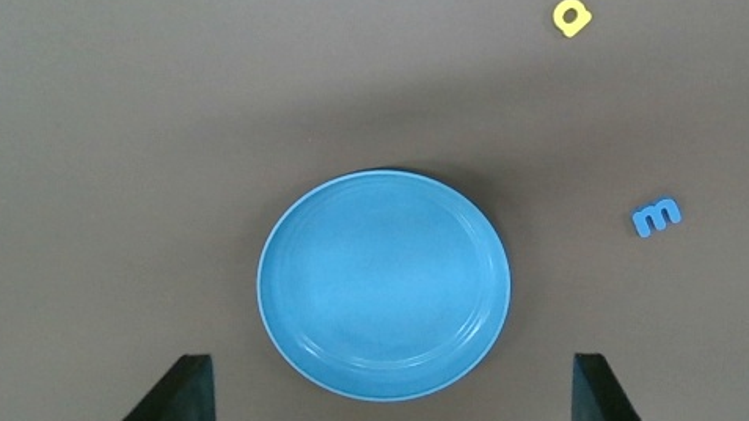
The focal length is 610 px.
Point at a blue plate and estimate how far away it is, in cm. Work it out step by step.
Location: (385, 270)
Edges: (258, 285), (509, 285)
Size in the image = 509 - 258 = 251 px
Real size ≈ 19.7 cm
Distance from the camera = focal length · real size / size in the image = 610 · 19.7 / 251 = 47.9 cm
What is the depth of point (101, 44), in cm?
44.9
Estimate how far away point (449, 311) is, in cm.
50.0
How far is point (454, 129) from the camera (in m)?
0.47
